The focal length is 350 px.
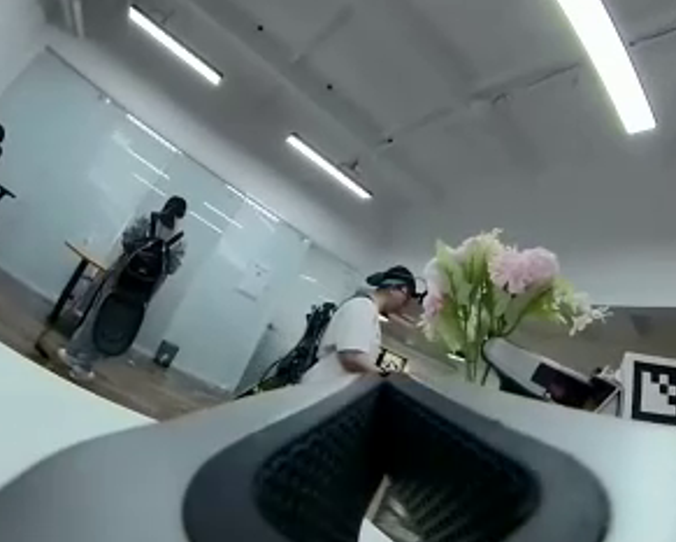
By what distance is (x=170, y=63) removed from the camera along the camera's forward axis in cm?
401.9

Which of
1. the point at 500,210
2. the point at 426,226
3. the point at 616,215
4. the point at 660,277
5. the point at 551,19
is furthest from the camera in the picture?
the point at 426,226

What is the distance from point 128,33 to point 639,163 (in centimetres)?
621.6

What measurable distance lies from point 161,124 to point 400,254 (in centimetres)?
374.8

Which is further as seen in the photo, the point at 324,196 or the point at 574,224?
the point at 324,196

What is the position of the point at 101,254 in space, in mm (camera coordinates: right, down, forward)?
(-2719, -104, 3743)

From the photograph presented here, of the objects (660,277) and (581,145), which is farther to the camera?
(581,145)

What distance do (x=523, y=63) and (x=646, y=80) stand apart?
1.05 m

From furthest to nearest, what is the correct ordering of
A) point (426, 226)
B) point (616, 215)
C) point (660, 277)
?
point (426, 226) → point (616, 215) → point (660, 277)

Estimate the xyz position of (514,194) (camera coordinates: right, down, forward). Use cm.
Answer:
(208.1, -86.8, 373.3)

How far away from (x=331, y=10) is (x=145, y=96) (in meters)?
2.67

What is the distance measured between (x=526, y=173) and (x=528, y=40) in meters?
1.77

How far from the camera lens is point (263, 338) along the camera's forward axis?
15.663ft

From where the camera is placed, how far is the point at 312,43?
3.30 m

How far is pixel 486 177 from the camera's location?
4063mm

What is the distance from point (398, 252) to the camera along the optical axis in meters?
5.25

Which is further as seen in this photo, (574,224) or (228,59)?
(228,59)

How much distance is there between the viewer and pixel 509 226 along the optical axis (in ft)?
12.13

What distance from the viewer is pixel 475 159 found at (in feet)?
12.58

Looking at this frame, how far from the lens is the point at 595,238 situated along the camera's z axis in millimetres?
2795

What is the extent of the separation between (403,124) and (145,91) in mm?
3330

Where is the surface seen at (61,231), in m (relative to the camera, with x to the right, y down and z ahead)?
(-3.127, -0.327, 3.511)

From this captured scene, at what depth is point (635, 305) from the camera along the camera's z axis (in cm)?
235.7
